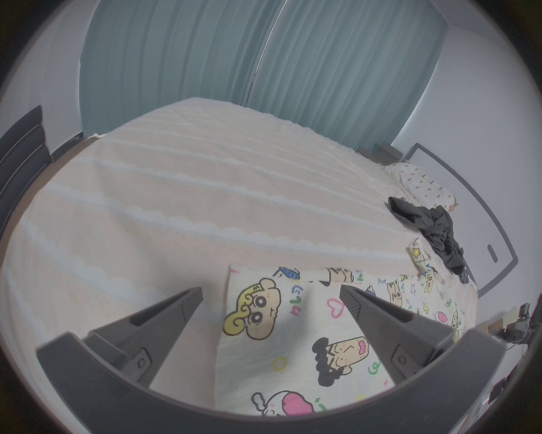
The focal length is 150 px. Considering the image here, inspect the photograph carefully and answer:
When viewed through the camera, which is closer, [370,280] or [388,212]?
[370,280]

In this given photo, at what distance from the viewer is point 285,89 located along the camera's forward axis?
889mm

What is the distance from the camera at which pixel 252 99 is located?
36.02 inches

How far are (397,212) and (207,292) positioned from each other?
1.750 feet

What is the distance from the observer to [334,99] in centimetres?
96.3

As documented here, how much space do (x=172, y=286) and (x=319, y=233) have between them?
0.584 ft

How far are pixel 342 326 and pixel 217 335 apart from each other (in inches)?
4.32

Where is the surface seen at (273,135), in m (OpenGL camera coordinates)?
(0.013, 0.280, -0.464)

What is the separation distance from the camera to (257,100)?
0.93 metres

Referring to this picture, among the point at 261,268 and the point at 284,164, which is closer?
the point at 261,268

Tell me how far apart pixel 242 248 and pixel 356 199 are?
315 millimetres

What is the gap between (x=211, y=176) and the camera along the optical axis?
201mm

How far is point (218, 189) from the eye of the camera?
187mm

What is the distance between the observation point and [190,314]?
7.5 cm

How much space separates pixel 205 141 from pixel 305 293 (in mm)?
329

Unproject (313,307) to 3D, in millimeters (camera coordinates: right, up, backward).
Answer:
(39, -81, -115)

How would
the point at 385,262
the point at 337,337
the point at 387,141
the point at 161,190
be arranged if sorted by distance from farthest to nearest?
the point at 387,141
the point at 385,262
the point at 161,190
the point at 337,337

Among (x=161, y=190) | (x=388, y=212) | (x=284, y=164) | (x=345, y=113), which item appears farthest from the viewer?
(x=345, y=113)

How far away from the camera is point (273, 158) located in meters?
0.32

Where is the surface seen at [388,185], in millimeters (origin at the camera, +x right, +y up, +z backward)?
(650, 174, -654)

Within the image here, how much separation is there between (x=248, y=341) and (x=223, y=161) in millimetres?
251

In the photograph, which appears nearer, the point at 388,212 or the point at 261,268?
the point at 261,268

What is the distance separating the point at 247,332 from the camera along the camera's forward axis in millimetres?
87
